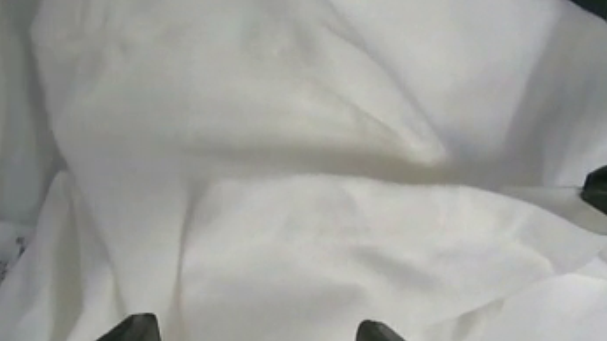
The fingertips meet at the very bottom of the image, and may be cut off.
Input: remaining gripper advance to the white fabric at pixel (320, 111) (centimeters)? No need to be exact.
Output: Approx. 7 centimeters.
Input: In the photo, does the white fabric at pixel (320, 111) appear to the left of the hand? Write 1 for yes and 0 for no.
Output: 0
